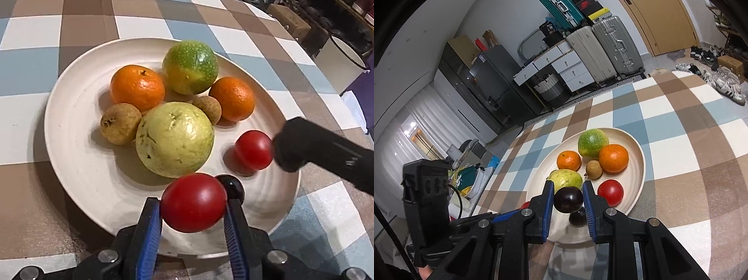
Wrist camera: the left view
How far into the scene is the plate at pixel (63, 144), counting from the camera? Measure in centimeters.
The camera is 18.5 cm from the plate at pixel (63, 144).

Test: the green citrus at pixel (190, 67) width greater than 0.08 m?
no

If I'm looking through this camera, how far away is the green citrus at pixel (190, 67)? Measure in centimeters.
It's roughly 23.6 cm from the lens.

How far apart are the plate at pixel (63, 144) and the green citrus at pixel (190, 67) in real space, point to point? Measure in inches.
Around 5.1 in, point to point.

